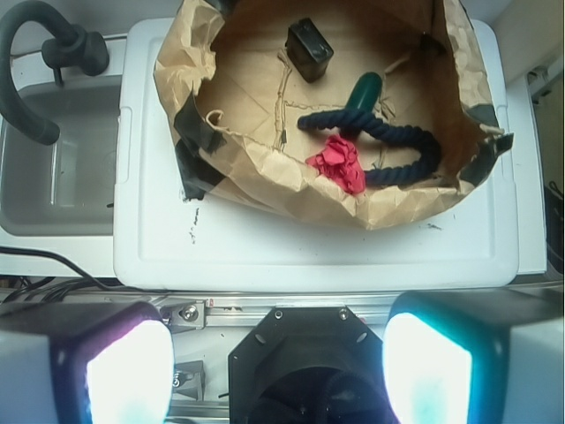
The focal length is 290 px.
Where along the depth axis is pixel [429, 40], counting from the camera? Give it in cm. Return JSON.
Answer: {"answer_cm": 28.1}
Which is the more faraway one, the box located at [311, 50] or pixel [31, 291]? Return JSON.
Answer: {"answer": "pixel [31, 291]"}
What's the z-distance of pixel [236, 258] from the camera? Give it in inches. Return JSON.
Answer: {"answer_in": 11.8}
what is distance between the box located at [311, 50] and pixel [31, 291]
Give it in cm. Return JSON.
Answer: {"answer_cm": 41.6}
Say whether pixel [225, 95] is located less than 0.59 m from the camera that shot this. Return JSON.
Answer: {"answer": true}
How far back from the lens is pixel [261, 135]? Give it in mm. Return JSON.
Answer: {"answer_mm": 302}
